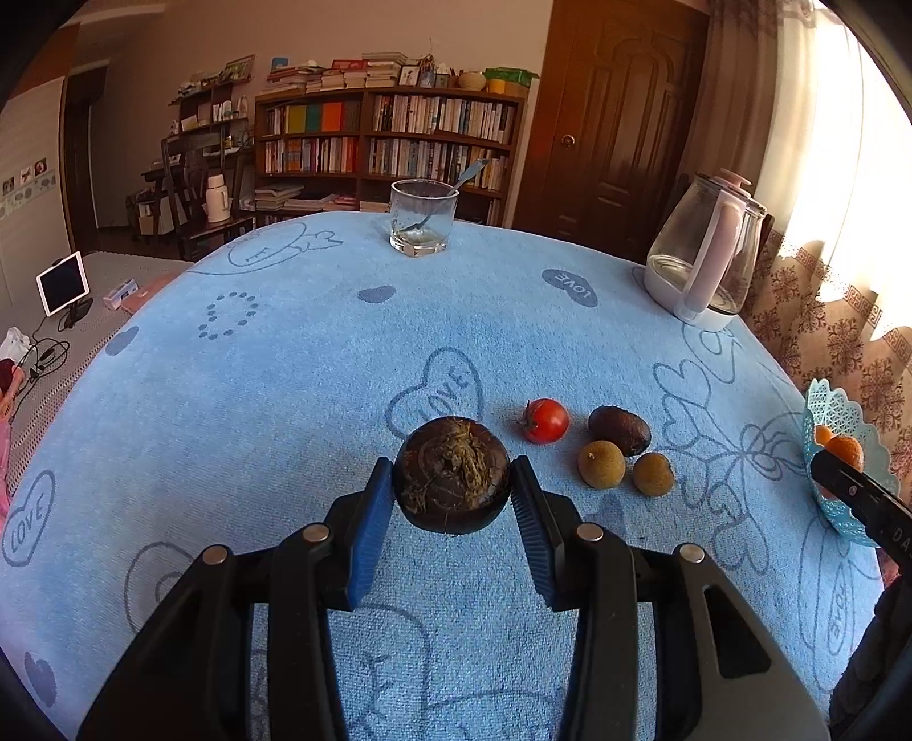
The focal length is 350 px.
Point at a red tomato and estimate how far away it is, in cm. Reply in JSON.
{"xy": [546, 420], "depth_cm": 19.2}
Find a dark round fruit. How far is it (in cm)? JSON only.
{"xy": [451, 472], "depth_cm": 10.6}
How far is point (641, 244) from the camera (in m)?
1.715
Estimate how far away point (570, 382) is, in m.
0.246
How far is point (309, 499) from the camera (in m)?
0.155
